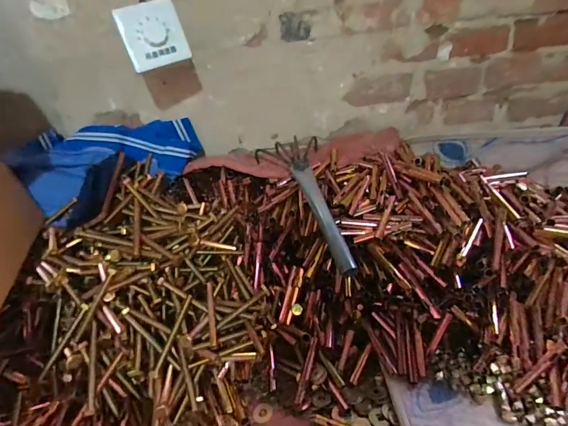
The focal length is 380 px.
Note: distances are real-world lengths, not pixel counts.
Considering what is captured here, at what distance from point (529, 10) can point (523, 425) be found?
0.62m

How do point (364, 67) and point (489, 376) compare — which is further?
point (364, 67)

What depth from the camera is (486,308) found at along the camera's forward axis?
47.4 cm

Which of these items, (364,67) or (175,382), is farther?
(364,67)

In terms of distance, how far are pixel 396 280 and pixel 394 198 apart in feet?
0.42

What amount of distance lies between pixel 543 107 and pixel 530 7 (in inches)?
7.68

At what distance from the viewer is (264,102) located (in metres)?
0.70

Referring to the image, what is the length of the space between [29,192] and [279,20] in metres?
0.49

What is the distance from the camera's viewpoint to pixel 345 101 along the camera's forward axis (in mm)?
698

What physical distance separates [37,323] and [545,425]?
2.109 feet

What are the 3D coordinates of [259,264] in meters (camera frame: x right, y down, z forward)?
(-0.036, 0.076, 0.552)

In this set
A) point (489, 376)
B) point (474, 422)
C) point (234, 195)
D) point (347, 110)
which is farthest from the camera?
point (347, 110)

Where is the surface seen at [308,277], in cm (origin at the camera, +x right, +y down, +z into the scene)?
(3.3, 8.8, 51.1)

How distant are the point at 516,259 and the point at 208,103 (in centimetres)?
55.5

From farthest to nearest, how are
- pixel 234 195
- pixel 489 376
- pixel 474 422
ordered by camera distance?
pixel 234 195 > pixel 489 376 > pixel 474 422

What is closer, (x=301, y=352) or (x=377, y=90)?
(x=301, y=352)

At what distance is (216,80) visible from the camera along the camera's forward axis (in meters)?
0.67

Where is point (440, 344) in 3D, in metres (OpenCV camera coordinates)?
(0.208, 0.175, 0.504)

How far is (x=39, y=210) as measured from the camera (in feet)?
1.94

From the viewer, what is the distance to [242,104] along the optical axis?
0.69m

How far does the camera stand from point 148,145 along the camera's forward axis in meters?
0.66

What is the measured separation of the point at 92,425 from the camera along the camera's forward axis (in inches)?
17.07

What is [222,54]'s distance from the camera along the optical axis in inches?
25.50
